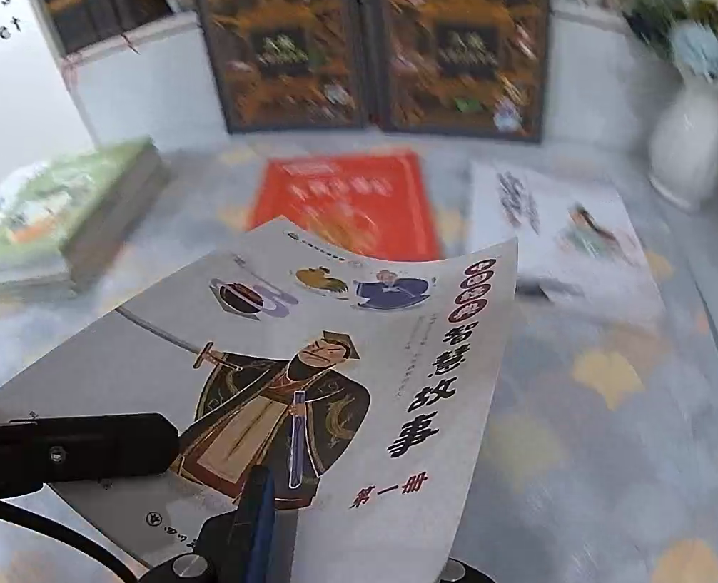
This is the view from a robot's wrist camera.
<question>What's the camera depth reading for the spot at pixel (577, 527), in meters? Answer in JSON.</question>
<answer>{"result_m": 0.198}</answer>
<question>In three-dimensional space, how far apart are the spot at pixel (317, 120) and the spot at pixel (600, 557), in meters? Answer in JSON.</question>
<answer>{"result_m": 0.548}</answer>
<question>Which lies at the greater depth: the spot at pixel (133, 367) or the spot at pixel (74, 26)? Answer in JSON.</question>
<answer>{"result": "spot at pixel (74, 26)"}</answer>
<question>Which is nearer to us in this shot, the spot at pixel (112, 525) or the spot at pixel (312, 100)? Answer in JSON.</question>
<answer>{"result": "spot at pixel (112, 525)"}</answer>
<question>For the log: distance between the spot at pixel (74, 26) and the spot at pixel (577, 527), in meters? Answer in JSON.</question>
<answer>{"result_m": 0.851}</answer>
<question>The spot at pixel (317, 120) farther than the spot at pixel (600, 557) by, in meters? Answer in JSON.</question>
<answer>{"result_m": 0.363}</answer>
